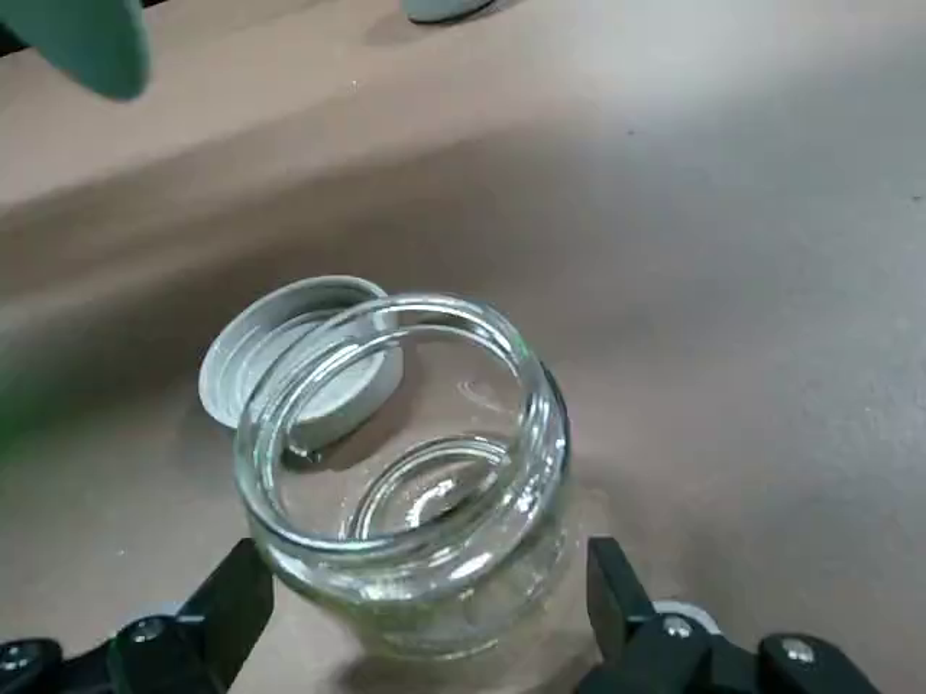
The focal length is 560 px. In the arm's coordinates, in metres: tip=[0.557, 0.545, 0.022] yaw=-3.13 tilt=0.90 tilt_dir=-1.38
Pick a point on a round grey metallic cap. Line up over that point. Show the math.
Round grey metallic cap: at (239, 362)
Spot straight below the gripper: (452, 575)
Gap right in the image ≈ -0.095 m
Gap up in the image ≈ 0.099 m
Image right, in the arm's axes = (cos(yaw), sin(yaw)) = (cos(-3.13), sin(-3.13)) = (-1.000, -0.012)
Image up, in the arm's axes = (-sin(yaw), cos(yaw)) = (0.012, -1.000)
Move = gap right * image right + gap up * image up = -0.095 * (-1.000, -0.012) + 0.099 * (0.012, -1.000) = (0.096, -0.098) m
Target = tip + move = (0.557, 0.545) + (0.096, -0.098) = (0.653, 0.447) m
Length of the move = sqrt(0.096^2 + (-0.098)^2) = 0.137 m
Lined up already (within 0.02 m)? 0.137 >= 0.02, so no
